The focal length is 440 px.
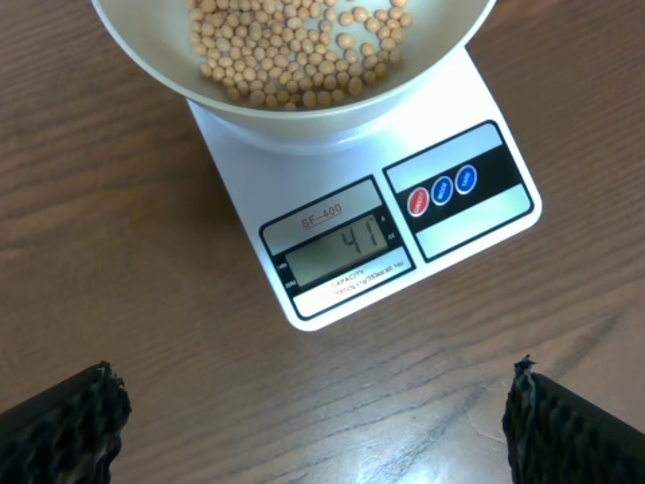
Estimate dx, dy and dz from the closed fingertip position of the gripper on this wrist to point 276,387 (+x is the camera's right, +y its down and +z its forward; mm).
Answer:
(-24, 47, 145)

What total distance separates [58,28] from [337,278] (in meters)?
0.236

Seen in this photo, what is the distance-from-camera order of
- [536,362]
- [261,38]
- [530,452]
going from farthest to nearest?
[536,362]
[261,38]
[530,452]

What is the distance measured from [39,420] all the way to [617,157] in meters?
0.296

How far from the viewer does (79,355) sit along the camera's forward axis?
0.244 metres

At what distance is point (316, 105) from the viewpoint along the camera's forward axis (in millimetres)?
217

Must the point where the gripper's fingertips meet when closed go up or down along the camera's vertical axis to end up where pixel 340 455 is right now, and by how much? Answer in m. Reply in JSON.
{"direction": "down", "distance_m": 0.082}

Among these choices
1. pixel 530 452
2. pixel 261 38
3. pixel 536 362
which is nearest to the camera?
pixel 530 452

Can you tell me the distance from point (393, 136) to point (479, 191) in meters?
0.055

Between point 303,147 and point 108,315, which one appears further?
point 108,315

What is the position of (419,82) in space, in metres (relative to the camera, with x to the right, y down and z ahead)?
(0.035, -0.057, 0.156)

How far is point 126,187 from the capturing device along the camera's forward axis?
25.6cm

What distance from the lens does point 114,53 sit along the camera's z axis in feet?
0.878

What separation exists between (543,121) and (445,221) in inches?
3.62

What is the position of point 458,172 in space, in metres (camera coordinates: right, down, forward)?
(0.073, -0.037, 0.235)

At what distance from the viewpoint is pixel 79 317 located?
247 mm

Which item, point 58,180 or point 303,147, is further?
point 58,180

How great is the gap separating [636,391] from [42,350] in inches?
13.02

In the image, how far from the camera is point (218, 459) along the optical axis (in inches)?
9.29

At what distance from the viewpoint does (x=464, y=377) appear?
0.240m

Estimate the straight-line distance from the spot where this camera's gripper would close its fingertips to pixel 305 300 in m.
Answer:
0.134

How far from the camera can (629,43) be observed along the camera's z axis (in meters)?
0.264

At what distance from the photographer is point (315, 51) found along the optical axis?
0.218m

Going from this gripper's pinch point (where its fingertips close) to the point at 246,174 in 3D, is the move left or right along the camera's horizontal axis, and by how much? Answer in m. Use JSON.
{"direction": "left", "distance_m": 0.038}

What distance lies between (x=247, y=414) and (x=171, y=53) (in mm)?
190

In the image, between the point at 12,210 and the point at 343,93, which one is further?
the point at 12,210

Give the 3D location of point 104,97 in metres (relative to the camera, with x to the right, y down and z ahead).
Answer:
(-0.133, -0.088, 0.264)
